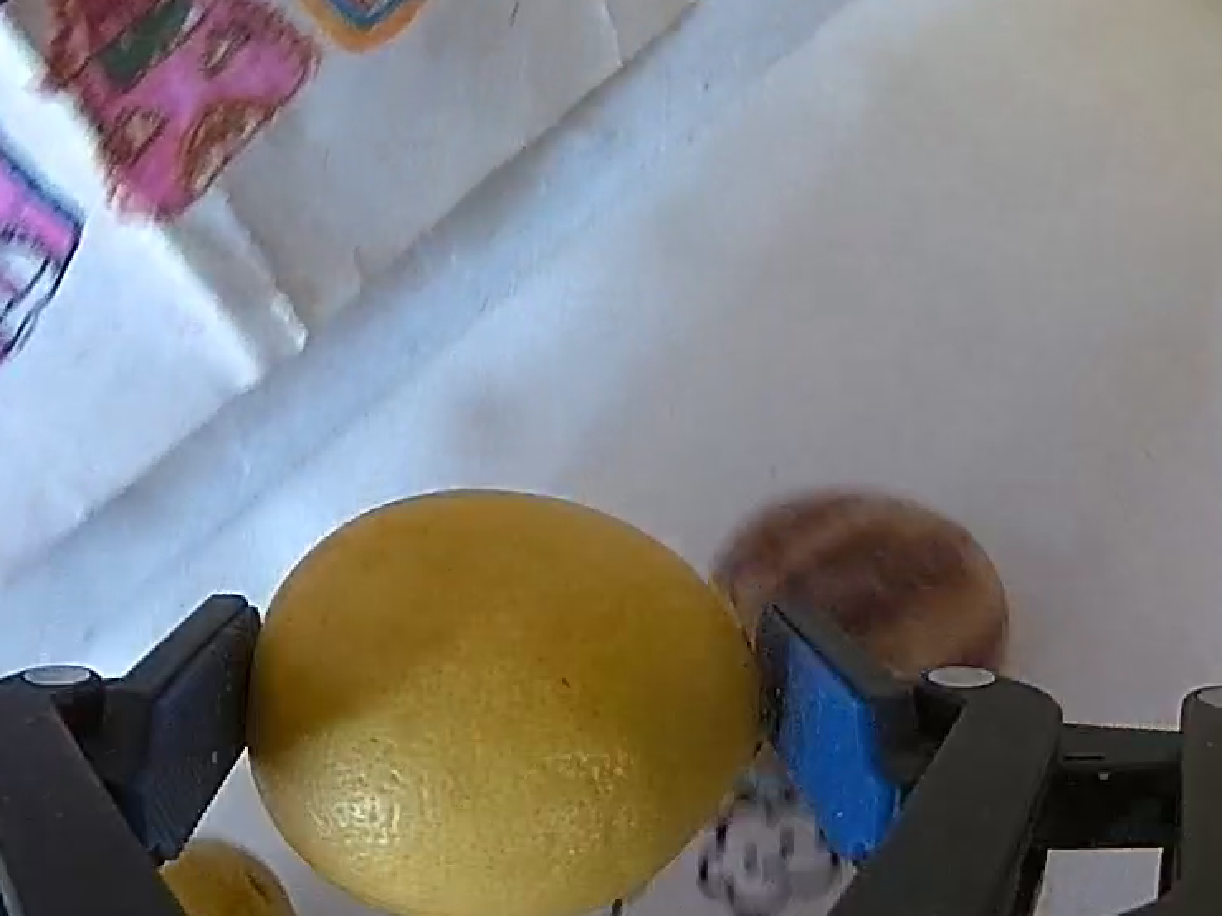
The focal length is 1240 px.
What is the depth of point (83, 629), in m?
0.28
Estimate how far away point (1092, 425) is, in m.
0.21
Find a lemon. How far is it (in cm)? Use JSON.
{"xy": [500, 698], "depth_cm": 11.3}
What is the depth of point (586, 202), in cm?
29.9
